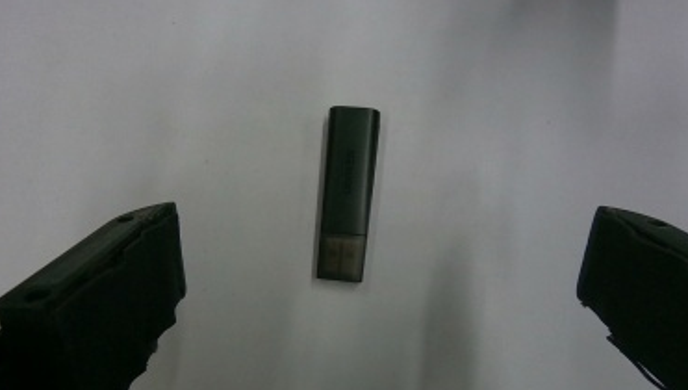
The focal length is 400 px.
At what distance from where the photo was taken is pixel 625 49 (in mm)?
154

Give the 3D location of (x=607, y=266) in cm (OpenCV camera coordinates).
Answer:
(4.7, 1.3, 7.0)

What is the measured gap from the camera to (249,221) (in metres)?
0.147

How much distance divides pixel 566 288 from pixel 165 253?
13.1 centimetres

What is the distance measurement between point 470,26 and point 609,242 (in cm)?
11.4

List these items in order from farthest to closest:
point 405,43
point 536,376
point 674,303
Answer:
point 405,43
point 536,376
point 674,303

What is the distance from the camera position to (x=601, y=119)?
0.492 feet

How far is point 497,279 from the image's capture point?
141mm

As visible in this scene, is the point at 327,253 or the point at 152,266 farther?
the point at 327,253

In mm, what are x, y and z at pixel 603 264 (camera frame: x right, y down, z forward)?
(46, 12, 71)

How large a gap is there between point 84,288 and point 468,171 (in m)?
0.124

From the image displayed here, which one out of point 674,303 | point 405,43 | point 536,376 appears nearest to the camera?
point 674,303

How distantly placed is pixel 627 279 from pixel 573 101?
4.18 inches

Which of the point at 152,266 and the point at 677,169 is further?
the point at 677,169

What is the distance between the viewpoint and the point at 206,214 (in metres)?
0.148

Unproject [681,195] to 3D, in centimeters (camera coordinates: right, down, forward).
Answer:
(12.2, 0.0, 14.5)

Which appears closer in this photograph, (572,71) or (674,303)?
(674,303)

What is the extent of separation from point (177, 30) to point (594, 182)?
0.170 m

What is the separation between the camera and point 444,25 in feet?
0.520

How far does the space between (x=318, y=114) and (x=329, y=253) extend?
0.053m

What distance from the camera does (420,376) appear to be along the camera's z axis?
13.7 cm

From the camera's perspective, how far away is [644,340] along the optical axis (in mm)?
63

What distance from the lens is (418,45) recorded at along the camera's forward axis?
0.516 ft
